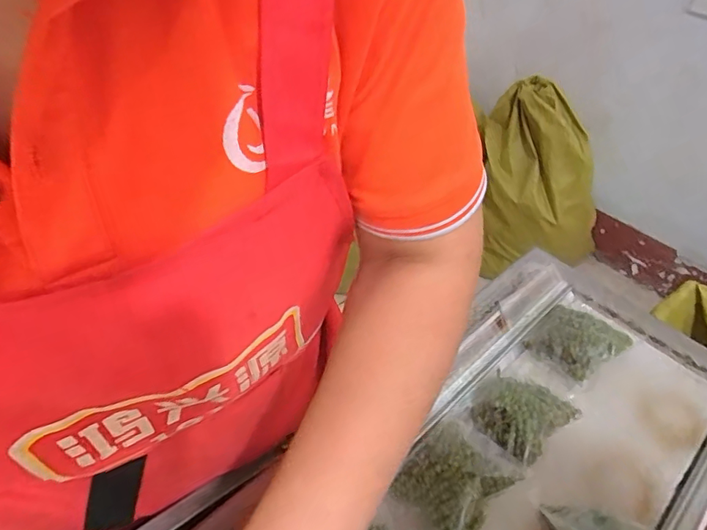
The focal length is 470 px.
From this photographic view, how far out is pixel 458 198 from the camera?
261 mm

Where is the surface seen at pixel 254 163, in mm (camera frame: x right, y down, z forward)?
(-38, -41, 187)

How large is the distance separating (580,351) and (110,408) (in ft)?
1.300

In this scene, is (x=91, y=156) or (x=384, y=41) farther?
(x=384, y=41)

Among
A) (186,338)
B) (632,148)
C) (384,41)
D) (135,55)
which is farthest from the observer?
(632,148)

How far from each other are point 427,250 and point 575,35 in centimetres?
160.7

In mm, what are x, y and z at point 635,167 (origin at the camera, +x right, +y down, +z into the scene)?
(923, -322, 1445)

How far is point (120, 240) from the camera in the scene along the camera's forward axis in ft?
0.607

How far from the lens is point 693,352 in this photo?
493mm

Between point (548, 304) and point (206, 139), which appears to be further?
point (548, 304)

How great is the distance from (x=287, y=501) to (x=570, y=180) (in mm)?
1269

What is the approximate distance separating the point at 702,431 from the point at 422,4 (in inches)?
18.02

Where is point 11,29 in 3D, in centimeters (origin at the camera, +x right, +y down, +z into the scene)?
(-10.8, -7.6, 15.3)

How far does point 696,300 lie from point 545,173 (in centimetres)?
68.7

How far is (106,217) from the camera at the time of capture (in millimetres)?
179

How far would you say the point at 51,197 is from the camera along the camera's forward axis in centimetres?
16.8

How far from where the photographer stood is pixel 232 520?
417mm

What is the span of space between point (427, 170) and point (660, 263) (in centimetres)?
159.4

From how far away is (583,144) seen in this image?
1220 mm

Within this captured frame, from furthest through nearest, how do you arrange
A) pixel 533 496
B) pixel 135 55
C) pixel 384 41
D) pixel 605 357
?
pixel 605 357 → pixel 533 496 → pixel 384 41 → pixel 135 55

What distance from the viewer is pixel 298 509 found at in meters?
0.252

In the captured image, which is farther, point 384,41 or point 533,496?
point 533,496

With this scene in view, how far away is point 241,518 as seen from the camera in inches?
16.46
